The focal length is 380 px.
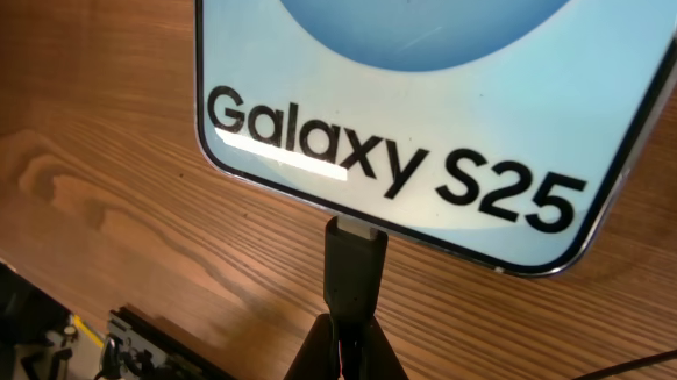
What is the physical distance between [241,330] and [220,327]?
0.030m

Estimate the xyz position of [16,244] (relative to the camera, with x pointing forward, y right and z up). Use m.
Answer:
(0.613, -0.517, -0.088)

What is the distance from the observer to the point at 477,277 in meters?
0.296

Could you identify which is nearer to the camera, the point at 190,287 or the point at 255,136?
the point at 255,136

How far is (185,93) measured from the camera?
43.4 centimetres

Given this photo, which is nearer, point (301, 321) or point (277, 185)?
point (277, 185)

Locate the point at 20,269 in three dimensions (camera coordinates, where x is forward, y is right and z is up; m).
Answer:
(0.611, -0.510, -0.127)

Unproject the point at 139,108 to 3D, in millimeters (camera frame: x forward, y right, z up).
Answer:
(470, -246, 100)

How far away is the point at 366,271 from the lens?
3.22 inches

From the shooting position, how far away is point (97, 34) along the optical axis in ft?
1.662

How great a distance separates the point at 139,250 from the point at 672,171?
535 millimetres

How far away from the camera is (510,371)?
0.943 feet

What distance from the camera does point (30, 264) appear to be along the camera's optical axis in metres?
0.598

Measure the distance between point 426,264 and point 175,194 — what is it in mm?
301

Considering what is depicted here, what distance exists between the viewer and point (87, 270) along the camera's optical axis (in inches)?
20.88

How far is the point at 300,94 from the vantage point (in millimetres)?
61

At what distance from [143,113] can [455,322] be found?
1.384ft

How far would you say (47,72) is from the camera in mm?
559

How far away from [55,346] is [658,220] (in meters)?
2.519

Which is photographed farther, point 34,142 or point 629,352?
point 34,142

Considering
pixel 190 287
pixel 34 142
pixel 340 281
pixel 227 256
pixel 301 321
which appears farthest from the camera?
pixel 34 142

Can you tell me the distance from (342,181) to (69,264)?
24.98 inches

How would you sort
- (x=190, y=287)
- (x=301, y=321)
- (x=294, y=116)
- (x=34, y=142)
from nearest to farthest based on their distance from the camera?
(x=294, y=116)
(x=301, y=321)
(x=190, y=287)
(x=34, y=142)
